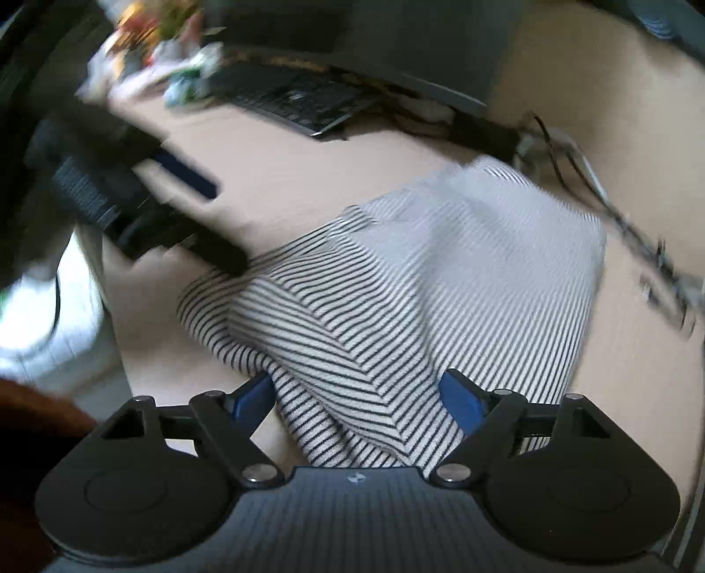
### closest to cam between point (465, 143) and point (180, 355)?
point (180, 355)

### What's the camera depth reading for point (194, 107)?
approximately 43.8 centimeters

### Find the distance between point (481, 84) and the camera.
approximately 26.0 centimeters

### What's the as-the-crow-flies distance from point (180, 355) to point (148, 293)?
approximately 6.1 centimeters

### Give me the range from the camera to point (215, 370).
approximately 17.0 centimeters

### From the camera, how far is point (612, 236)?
approximately 33.6 centimeters

